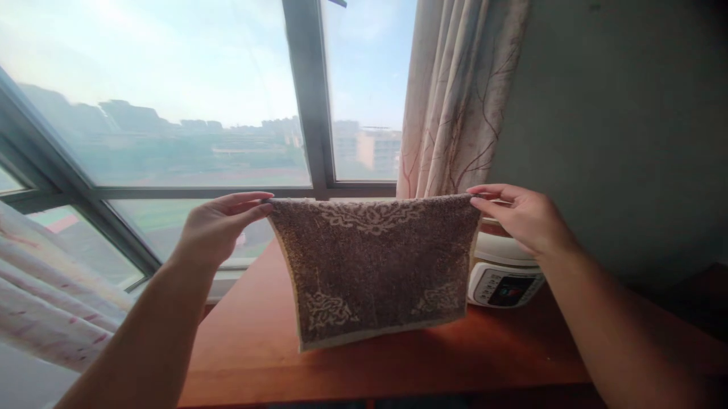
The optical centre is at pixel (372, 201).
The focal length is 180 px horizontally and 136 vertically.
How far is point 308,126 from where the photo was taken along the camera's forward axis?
60.1cm

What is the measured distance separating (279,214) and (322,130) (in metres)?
0.484

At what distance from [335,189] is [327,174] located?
98mm

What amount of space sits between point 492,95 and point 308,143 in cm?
56.6

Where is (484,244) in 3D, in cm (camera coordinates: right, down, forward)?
(19.5, 10.0, 31.5)

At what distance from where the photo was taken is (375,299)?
33.8 centimetres

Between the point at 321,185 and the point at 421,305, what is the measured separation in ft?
1.988

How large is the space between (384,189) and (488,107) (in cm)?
47.2

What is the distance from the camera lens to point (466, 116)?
536mm

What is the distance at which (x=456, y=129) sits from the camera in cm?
58.3

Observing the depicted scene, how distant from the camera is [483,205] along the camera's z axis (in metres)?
0.246

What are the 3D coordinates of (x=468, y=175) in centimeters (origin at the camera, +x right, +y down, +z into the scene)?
(30.9, -11.0, 58.4)

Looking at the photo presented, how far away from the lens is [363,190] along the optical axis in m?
0.777

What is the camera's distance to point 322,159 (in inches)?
26.70

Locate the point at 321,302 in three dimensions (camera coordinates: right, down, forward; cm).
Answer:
(-9.5, 24.6, 32.9)

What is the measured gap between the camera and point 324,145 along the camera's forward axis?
2.106ft

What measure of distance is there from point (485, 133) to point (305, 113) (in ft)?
1.829

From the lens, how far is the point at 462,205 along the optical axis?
10.42 inches
